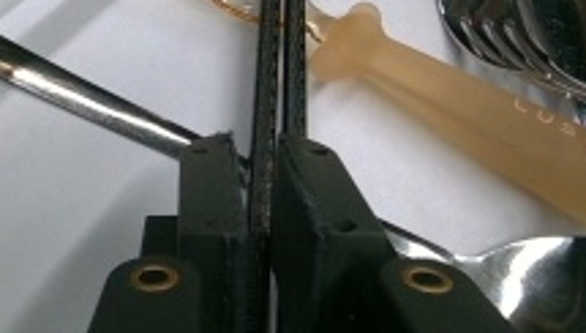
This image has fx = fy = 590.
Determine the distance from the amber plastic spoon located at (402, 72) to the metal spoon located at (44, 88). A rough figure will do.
around 8 cm
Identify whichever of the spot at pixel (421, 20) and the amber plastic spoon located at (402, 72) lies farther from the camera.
the spot at pixel (421, 20)
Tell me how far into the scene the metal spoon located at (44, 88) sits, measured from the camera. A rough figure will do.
around 13 cm
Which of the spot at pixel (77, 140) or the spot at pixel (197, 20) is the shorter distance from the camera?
the spot at pixel (77, 140)
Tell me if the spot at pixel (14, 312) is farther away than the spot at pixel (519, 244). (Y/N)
N
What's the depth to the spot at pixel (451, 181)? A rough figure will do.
around 14 cm
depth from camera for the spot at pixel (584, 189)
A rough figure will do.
around 14 cm
